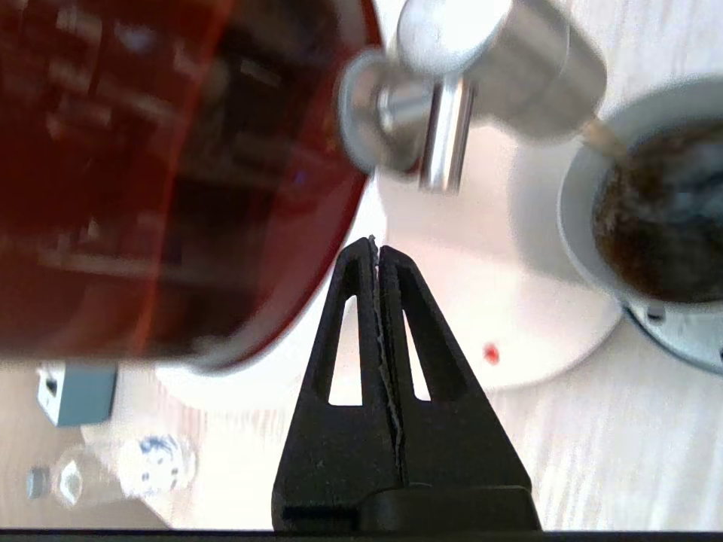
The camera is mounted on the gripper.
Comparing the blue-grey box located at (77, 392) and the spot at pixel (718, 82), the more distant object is the blue-grey box located at (77, 392).
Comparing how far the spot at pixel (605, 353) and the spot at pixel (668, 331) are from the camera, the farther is the spot at pixel (605, 353).
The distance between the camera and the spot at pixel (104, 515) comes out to 1.01 meters.
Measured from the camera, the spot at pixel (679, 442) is 0.29 meters away.
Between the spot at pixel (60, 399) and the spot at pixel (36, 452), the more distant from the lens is the spot at pixel (36, 452).
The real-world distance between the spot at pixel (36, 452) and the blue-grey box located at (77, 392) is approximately 0.30 meters.
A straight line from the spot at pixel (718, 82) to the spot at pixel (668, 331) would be 0.13 meters long.
